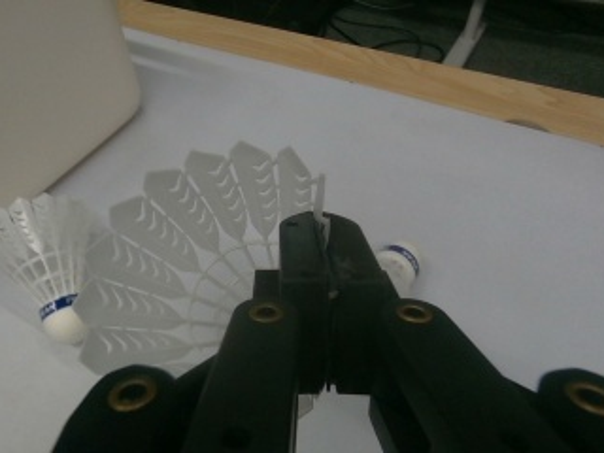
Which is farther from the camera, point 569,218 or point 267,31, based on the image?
point 267,31

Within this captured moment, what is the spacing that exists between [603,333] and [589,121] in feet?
0.724

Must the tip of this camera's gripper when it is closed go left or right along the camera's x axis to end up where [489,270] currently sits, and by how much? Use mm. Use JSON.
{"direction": "right", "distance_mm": 114}

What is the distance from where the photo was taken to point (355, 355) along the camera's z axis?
0.261 feet

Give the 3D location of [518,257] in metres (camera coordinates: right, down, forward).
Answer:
(0.135, 0.020, 0.267)

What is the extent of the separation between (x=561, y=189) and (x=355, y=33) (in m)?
1.576

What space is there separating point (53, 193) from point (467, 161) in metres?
0.314

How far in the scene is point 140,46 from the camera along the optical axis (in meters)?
0.431

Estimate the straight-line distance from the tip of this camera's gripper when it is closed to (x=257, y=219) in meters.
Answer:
0.052

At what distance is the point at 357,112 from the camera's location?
354mm

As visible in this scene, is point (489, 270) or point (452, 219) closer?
point (489, 270)

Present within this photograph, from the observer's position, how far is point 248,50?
0.461 meters

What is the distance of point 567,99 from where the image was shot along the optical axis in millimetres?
395

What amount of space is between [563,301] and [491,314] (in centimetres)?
4.4

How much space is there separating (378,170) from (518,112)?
0.553 ft

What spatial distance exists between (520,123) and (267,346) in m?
0.385

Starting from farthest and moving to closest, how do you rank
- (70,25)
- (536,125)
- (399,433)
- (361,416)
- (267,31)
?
1. (267,31)
2. (536,125)
3. (70,25)
4. (361,416)
5. (399,433)

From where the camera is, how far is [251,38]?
0.476 meters

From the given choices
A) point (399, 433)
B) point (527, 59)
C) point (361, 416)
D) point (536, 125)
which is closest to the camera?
point (399, 433)

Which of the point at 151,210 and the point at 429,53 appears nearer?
the point at 151,210

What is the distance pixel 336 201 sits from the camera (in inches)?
11.61

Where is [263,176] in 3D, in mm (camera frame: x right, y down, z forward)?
(-15, -19, 156)

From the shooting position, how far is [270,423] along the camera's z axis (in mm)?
50

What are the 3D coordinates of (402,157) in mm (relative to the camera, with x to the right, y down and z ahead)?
(77, -53, 321)

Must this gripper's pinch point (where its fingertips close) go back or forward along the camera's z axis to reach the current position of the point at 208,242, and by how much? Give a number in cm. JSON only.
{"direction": "forward", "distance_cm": 4.5}

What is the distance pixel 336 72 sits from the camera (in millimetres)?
429

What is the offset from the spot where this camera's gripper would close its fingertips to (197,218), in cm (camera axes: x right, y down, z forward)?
(-4.2, -1.0, 4.6)
